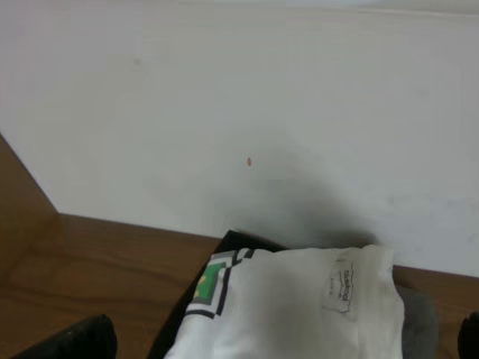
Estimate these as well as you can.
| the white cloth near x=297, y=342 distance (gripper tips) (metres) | 0.269 |
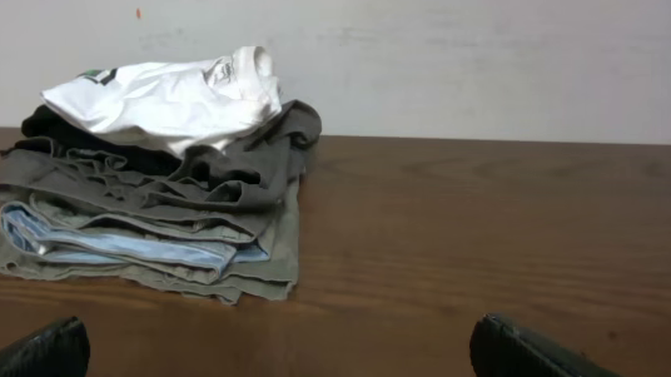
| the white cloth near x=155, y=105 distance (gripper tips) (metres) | 0.319 |
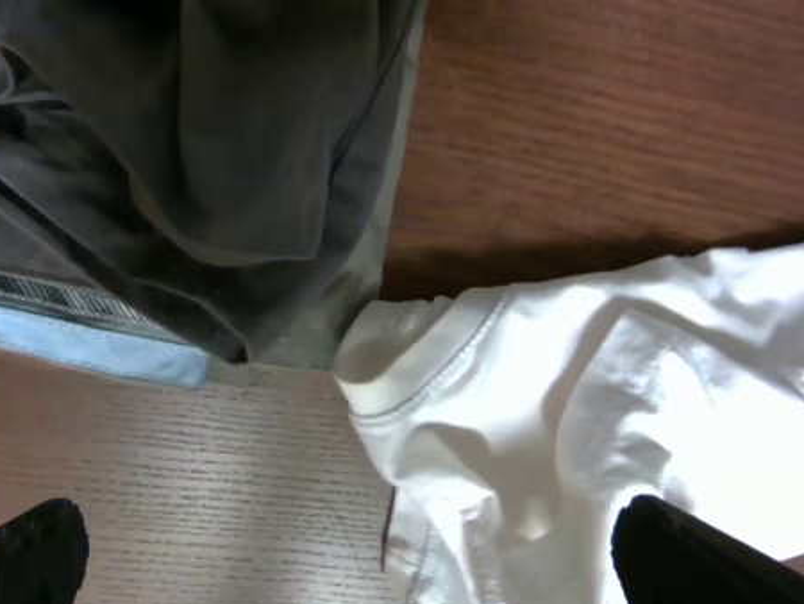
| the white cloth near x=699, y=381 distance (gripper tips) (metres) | 0.169 |
